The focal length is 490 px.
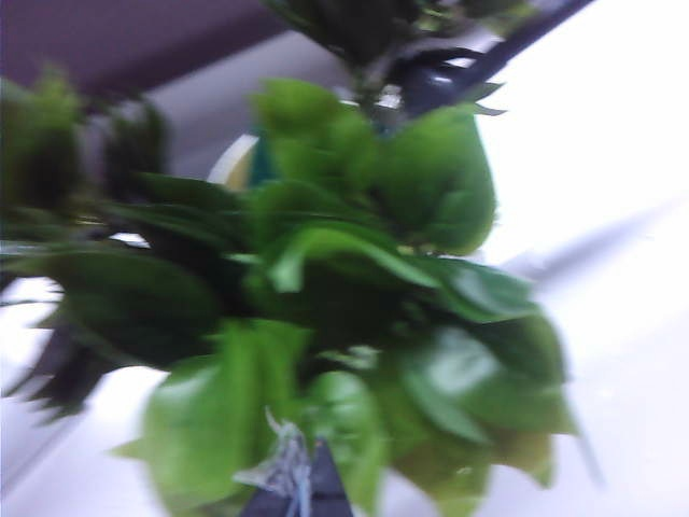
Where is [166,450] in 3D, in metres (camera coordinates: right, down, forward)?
(-0.060, 0.062, 0.159)

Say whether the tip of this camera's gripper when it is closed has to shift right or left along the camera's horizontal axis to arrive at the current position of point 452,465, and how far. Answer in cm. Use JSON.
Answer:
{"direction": "right", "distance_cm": 4.4}

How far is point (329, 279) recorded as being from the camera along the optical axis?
0.163 metres

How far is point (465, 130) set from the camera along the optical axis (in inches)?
6.82

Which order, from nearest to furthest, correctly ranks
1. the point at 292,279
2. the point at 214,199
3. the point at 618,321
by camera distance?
the point at 292,279
the point at 214,199
the point at 618,321

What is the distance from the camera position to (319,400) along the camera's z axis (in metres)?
0.158

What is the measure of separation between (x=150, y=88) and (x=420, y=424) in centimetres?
46.3

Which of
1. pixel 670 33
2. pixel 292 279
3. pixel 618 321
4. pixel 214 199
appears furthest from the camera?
pixel 670 33

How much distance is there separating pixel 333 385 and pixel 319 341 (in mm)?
16

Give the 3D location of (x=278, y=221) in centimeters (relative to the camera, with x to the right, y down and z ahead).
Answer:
(-2.5, -1.3, 16.4)

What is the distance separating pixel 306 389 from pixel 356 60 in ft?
0.689

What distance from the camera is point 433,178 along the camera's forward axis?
17.6 cm

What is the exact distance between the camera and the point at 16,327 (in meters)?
0.449

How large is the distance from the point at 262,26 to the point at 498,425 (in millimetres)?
466

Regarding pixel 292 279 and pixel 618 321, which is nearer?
pixel 292 279

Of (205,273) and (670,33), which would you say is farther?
(670,33)

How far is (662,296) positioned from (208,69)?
46.4 cm

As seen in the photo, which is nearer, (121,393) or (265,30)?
(121,393)

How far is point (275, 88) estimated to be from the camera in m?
0.171

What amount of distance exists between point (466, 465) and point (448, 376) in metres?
0.031

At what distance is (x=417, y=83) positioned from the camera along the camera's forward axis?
0.292 metres

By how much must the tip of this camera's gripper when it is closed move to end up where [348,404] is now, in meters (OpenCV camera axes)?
(0.008, 0.008, 0.059)

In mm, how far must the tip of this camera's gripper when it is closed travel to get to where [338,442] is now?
58

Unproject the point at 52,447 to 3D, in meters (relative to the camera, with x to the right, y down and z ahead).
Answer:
(-0.245, 0.152, 0.398)

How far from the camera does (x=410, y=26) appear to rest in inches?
10.98

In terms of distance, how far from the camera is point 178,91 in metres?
0.506

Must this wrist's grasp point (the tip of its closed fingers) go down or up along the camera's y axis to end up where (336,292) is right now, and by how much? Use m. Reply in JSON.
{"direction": "up", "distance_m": 0.027}
